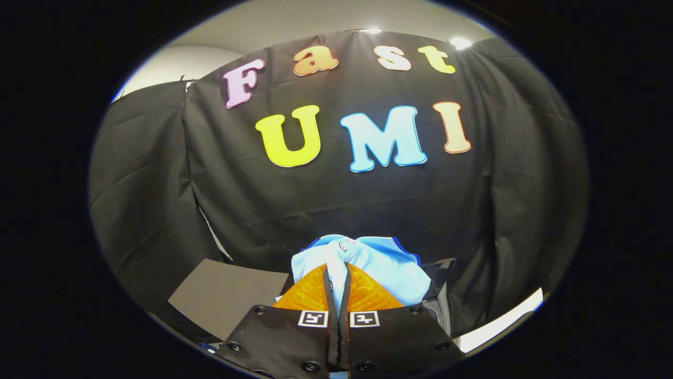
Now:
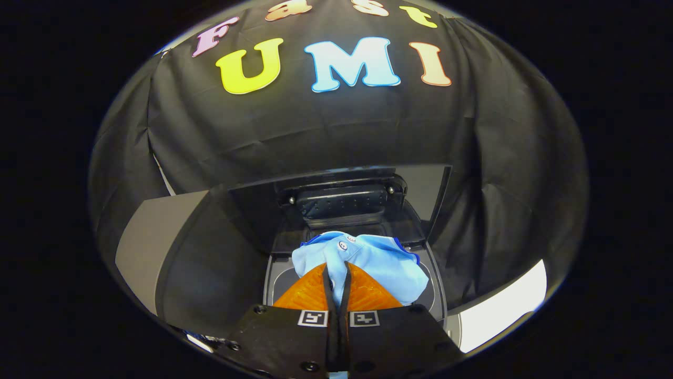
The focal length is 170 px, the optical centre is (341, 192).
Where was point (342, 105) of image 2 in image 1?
[377, 185]
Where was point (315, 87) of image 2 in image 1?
[353, 167]
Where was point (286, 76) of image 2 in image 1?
[326, 152]
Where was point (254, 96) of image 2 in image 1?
[298, 170]
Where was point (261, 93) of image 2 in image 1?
[304, 168]
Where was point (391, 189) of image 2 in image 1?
hidden
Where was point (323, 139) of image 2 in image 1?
[361, 214]
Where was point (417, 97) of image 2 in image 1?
[441, 169]
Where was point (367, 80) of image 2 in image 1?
[398, 159]
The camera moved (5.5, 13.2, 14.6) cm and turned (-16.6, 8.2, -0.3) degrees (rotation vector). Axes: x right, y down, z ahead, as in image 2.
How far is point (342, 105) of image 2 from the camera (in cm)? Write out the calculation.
Match in image 1: (377, 185)
Lens distortion: too large to triangulate
Depth by eye ≈ 57.1 cm
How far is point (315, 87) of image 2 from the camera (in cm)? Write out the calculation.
Match in image 1: (353, 167)
Lens distortion: too large to triangulate
Depth by eye ≈ 52.3 cm
